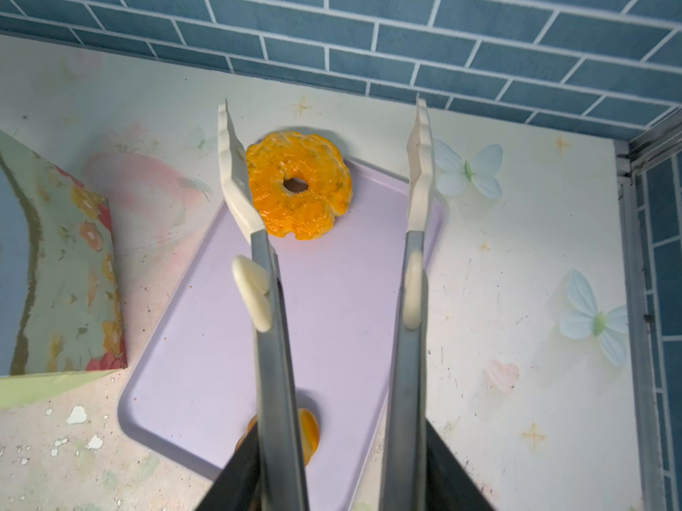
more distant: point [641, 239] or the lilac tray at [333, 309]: point [641, 239]
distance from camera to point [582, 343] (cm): 35.2
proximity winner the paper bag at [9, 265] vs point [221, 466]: paper bag at [9, 265]
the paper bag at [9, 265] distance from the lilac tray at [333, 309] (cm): 27.7
